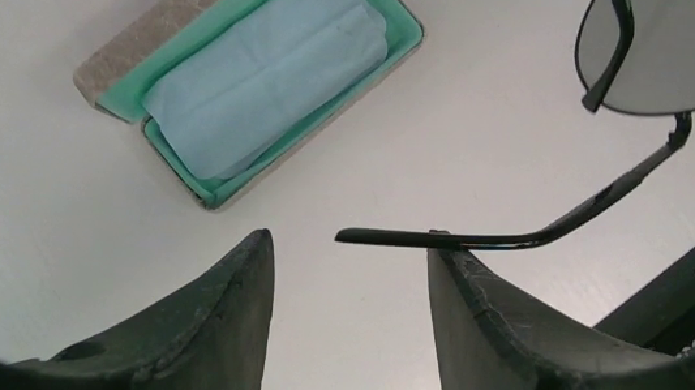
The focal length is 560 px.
Prompt: What's the left-right separation from the fingertips to the sunglasses near [661, 43]? Reply in plain English.
Response: Measured left/right from the fingertips, the sunglasses near [661, 43] sits 10.2 cm to the right.

